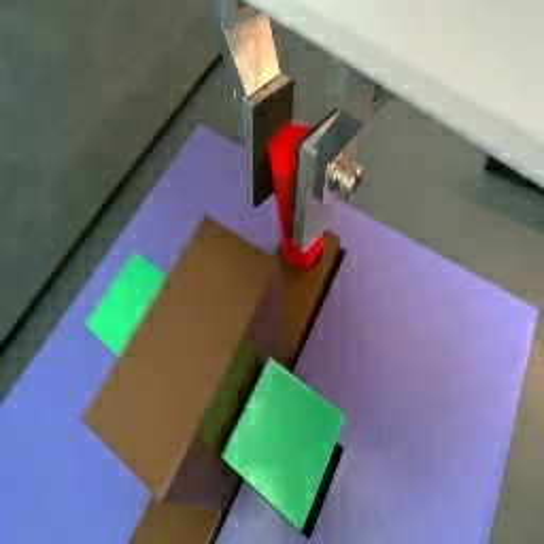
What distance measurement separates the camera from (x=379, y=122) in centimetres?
30.4

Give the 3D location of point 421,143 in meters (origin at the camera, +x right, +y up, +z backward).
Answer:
(0.137, 0.086, -0.290)

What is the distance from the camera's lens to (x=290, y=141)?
0.138 m

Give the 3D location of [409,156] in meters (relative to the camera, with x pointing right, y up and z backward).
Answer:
(0.124, 0.077, -0.286)

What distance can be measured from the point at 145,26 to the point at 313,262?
0.258m

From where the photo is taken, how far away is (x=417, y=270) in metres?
0.186

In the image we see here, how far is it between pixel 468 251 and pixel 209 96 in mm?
263

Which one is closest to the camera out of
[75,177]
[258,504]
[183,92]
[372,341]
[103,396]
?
[103,396]

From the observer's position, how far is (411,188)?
0.897 feet

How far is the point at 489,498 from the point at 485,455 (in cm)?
1.3

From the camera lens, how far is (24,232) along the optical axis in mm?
262

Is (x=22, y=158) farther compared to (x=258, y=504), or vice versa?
(x=22, y=158)

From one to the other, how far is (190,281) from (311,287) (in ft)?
0.286

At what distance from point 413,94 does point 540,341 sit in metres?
0.226

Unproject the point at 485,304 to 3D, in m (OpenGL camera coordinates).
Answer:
(0.116, -0.012, -0.174)

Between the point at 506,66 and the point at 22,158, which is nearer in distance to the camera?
the point at 506,66

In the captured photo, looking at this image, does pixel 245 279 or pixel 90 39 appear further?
pixel 90 39

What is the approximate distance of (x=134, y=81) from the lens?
0.308 metres

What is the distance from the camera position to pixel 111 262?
21.1 centimetres

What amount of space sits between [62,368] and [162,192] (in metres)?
0.102

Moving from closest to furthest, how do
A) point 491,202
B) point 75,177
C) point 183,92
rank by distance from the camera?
1. point 491,202
2. point 75,177
3. point 183,92

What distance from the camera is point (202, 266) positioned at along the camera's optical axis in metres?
0.107

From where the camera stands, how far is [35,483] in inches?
6.48
